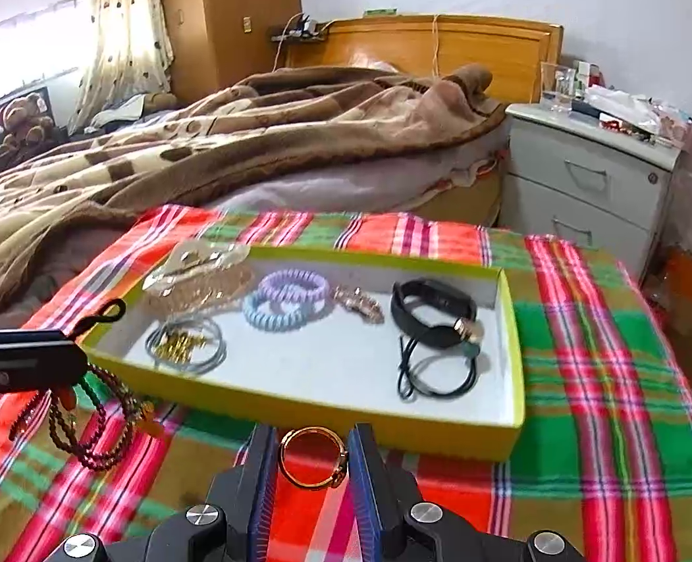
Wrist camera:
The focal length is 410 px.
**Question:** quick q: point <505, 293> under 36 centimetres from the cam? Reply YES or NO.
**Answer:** YES.

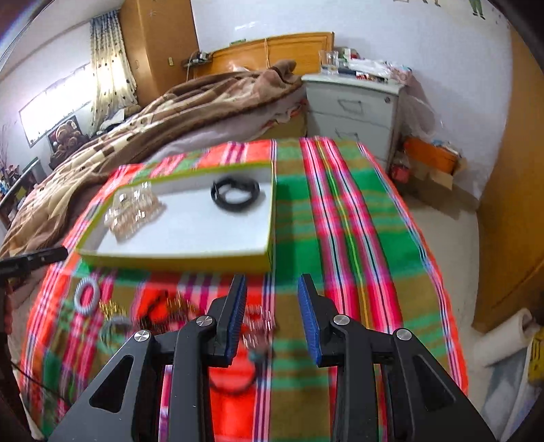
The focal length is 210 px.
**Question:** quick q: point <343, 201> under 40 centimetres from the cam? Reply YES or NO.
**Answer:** YES.

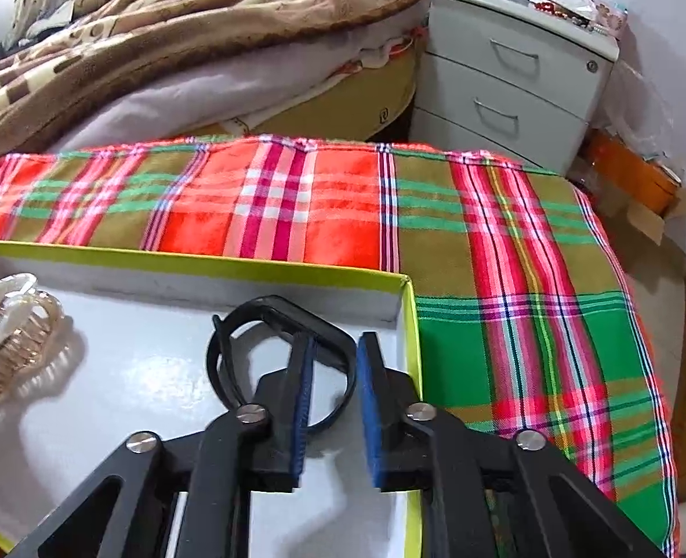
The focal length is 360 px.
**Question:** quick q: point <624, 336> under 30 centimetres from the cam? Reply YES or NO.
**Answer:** YES.

